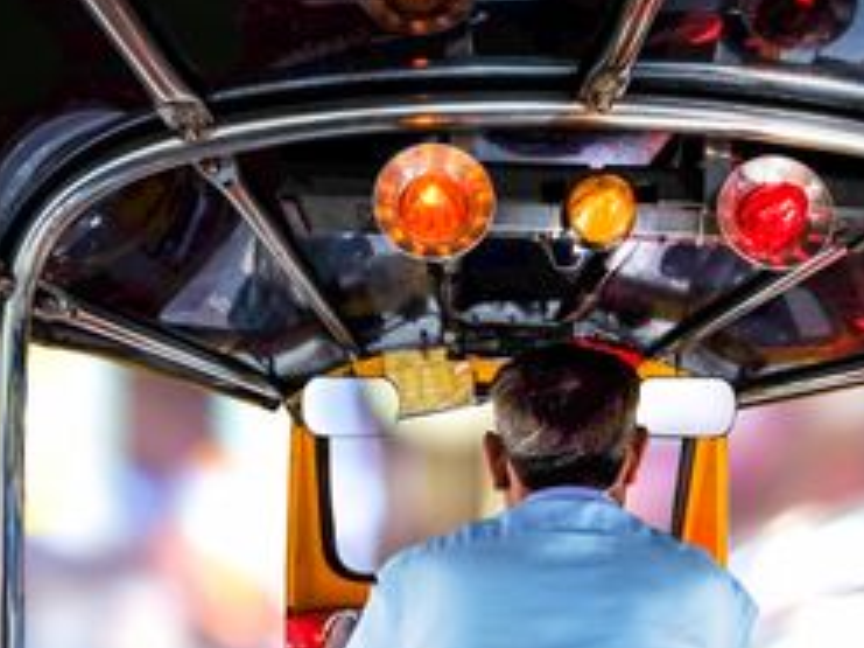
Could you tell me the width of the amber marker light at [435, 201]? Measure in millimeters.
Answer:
108 mm
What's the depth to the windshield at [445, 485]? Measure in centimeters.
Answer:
216.7 cm
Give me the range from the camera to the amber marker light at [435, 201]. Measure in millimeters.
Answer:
1181 mm
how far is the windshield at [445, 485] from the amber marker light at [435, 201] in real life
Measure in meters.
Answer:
1.023 m
